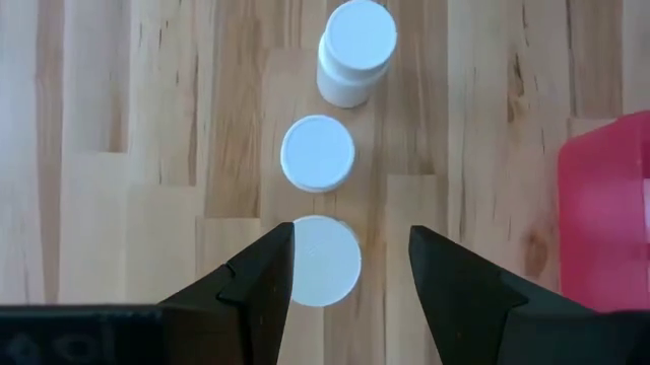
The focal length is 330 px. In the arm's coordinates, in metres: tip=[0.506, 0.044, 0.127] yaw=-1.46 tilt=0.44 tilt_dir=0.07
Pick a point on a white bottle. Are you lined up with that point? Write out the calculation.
White bottle: pixel (358, 44)
Spot straight below the gripper: (346, 233)
Error right in the image ≈ 0.006 m
Error up in the image ≈ 0.093 m
Image right, in the arm's axes = (cos(yaw), sin(yaw)) = (cos(-1.46), sin(-1.46)) = (0.111, -0.994)
Image up, in the arm's axes = (-sin(yaw), cos(yaw)) = (0.994, 0.111)
Move = error right × image right + error up × image up = 0.006 × (0.111, -0.994) + 0.093 × (0.994, 0.111) = (0.093, 0.004) m
Goal = tip + move = (0.506, 0.044) + (0.093, 0.004) = (0.599, 0.048) m
Distance to move = √(0.093² + 0.004²) = 0.093 m
Lined up (within 0.02 m)? 0.093 ≥ 0.02, so no
